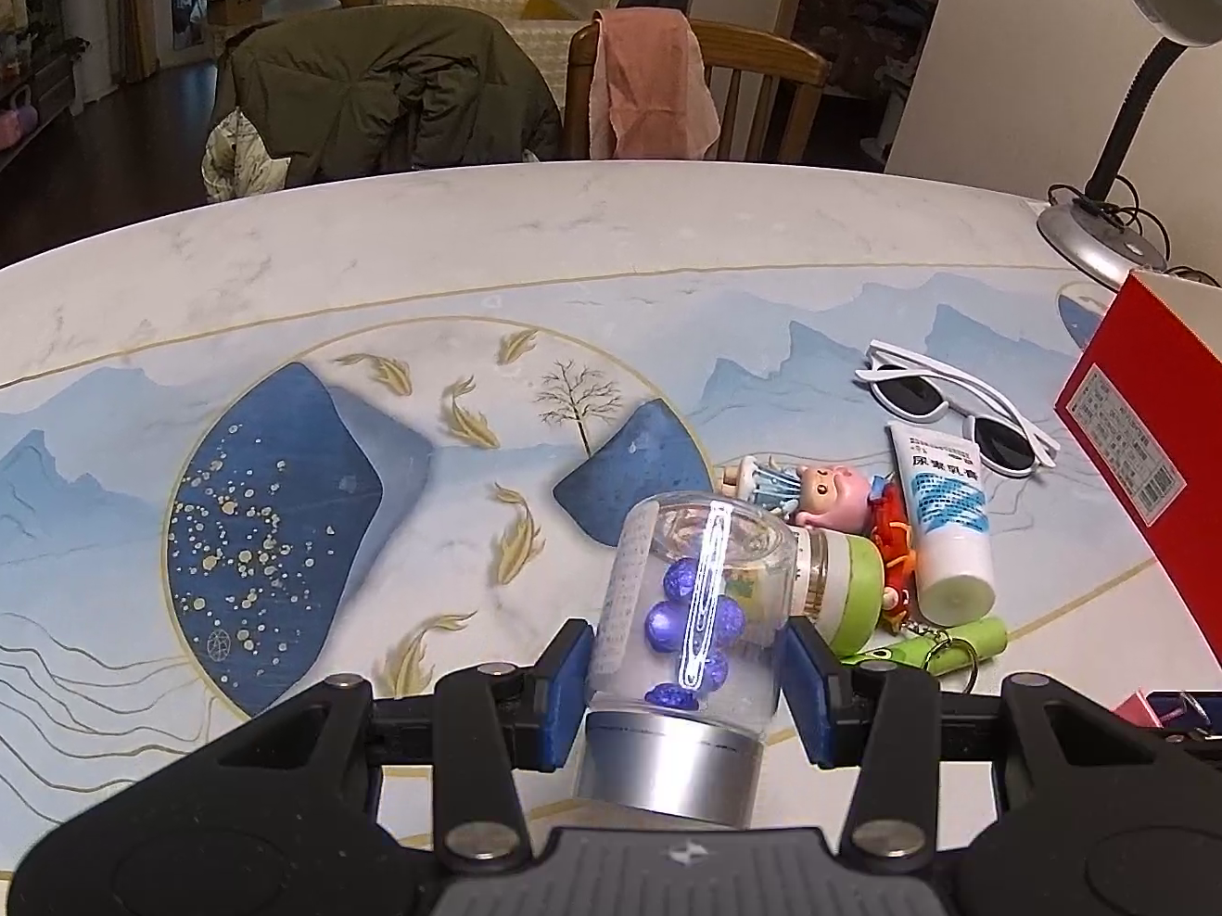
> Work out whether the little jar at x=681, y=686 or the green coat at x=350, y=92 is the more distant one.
The green coat.
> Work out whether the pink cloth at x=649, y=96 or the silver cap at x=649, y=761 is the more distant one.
The pink cloth.
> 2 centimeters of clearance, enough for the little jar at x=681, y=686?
No.
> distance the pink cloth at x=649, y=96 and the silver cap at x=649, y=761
112.4 centimeters.
